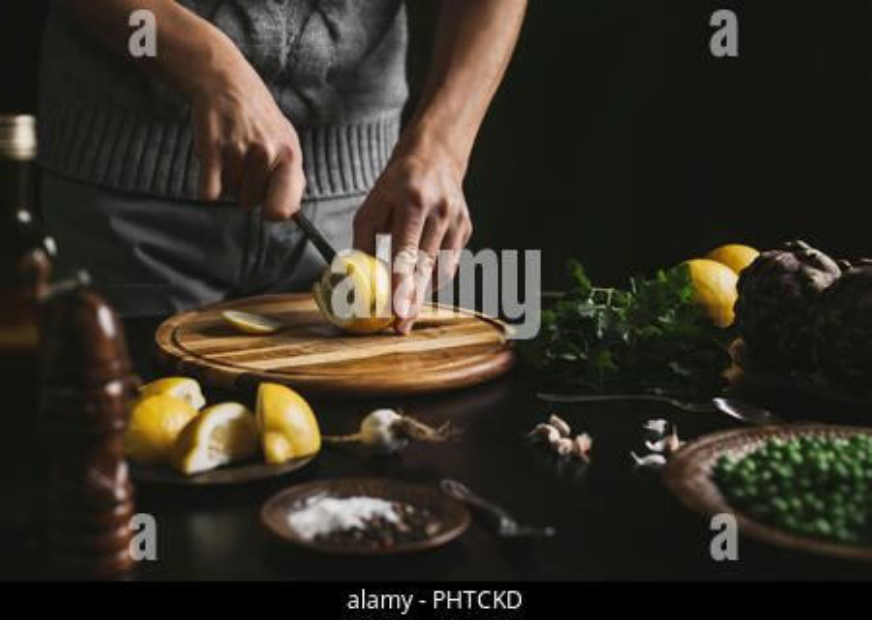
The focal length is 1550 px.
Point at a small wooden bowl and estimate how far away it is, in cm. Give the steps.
Position in the image: (369, 489)
Edges: (262, 510), (467, 514)
Span in the image = sqrt((467 - 262)^2 + (514 - 510)^2) = 205 px
True span: about 13.4 cm
Depth = focal length * true span / span in the image = 1550 * 13.4 / 205 = 101.3 cm
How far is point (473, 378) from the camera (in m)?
1.379
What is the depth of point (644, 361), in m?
1.359
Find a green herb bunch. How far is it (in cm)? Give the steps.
Position in the image: (630, 338)
Edges: (524, 343), (727, 343)
Span in the image = 727 - 524 = 203 px
True span: about 17.9 cm
Depth = focal length * true span / span in the image = 1550 * 17.9 / 203 = 136.7 cm
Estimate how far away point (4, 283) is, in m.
0.951
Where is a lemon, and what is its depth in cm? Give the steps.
Position in the image: (216, 438)
Edges: (171, 462), (254, 421)
Span in the image = sqrt((254 - 171)^2 + (462 - 421)^2) = 93 px
True span: about 6.5 cm
Depth = focal length * true span / span in the image = 1550 * 6.5 / 93 = 108.3 cm
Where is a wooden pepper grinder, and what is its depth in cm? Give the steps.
Position in the image: (86, 436)
Edges: (78, 285), (93, 576)
Span in the image = sqrt((93 - 78)^2 + (576 - 285)^2) = 291 px
True span: about 17.8 cm
Depth = focal length * true span / span in the image = 1550 * 17.8 / 291 = 94.8 cm
